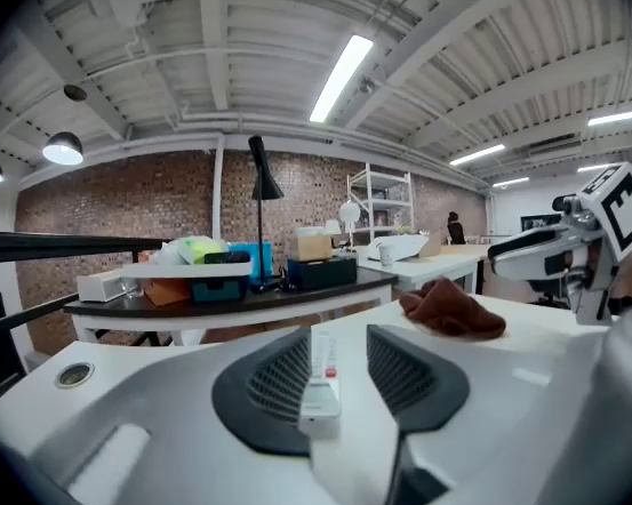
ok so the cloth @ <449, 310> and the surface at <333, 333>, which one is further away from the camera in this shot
The surface at <333, 333>
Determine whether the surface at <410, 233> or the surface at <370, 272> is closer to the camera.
The surface at <370, 272>
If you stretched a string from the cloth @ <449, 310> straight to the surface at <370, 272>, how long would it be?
0.504 m
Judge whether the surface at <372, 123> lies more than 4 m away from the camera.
No
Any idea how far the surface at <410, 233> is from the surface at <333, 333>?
1.004 m
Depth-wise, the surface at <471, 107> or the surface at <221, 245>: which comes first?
The surface at <221, 245>
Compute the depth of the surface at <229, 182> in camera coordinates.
2.378 m
